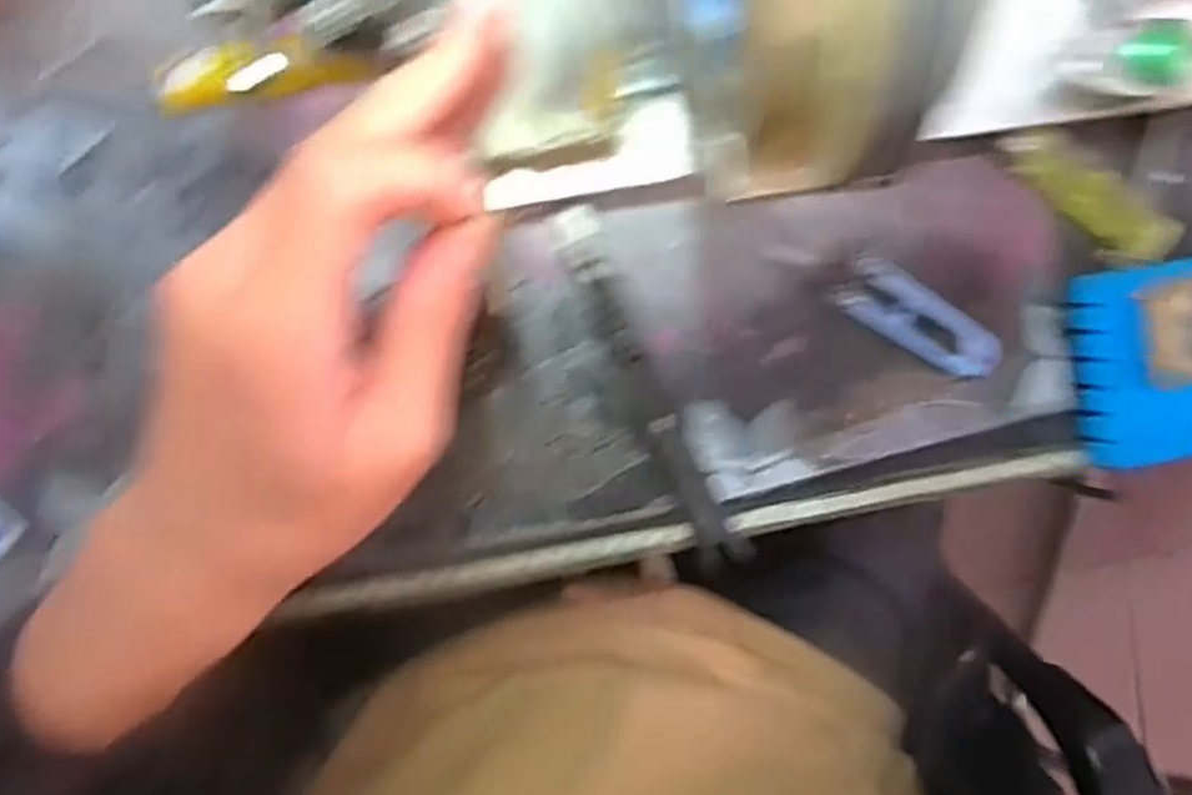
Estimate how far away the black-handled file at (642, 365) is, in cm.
37.0
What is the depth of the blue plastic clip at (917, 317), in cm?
37.8
